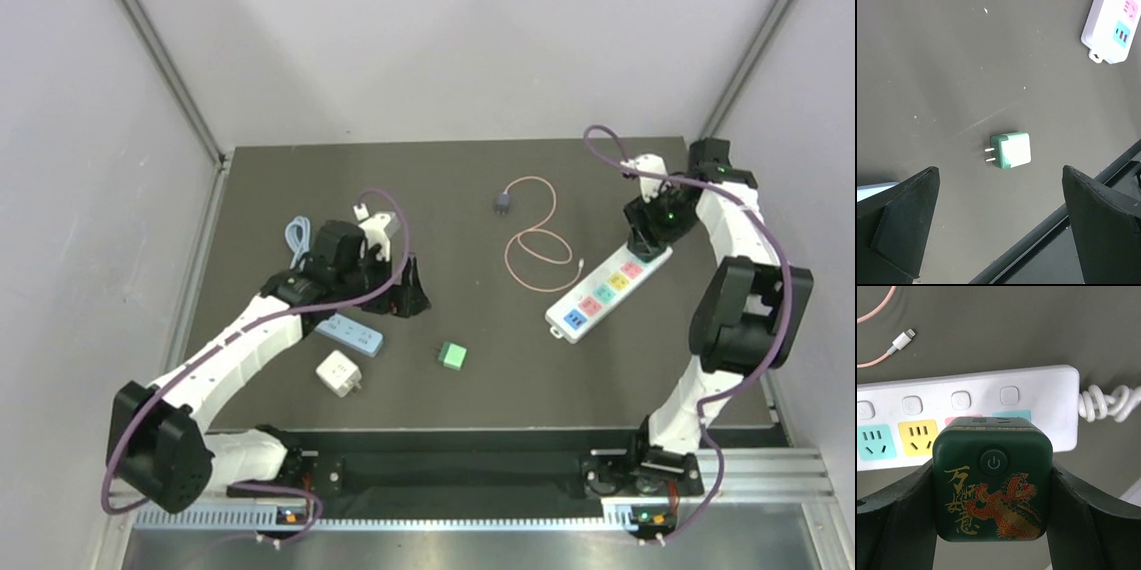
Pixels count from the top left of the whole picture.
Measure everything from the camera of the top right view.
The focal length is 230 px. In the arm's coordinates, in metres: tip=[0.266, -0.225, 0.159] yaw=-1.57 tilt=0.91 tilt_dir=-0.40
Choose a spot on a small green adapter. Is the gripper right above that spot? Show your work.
Small green adapter: pixel (1010, 151)
Where the gripper would land: (948, 152)
Gap right in the image ≈ 0.072 m
Gap up in the image ≈ 0.001 m
Image right, in the arm's axes = (cos(yaw), sin(yaw)) = (cos(-1.57), sin(-1.57)) = (0.001, -1.000)
Image up, in the arm's axes = (-sin(yaw), cos(yaw)) = (1.000, 0.001)
Move = gap right · image right + gap up · image up = 0.072 · (0.001, -1.000) + 0.001 · (1.000, 0.001) = (0.001, -0.072) m
New position = tip + move = (0.266, -0.225) + (0.001, -0.072) = (0.267, -0.297) m
Distance to move = √(0.001² + (-0.072)²) = 0.072 m
Lined up (within 0.02 m)? 0.072 ≥ 0.02, so no
